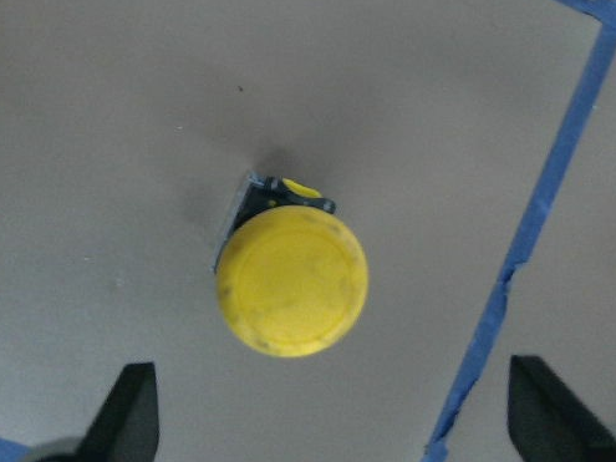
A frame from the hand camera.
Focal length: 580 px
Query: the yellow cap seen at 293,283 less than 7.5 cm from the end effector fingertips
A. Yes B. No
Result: A. Yes
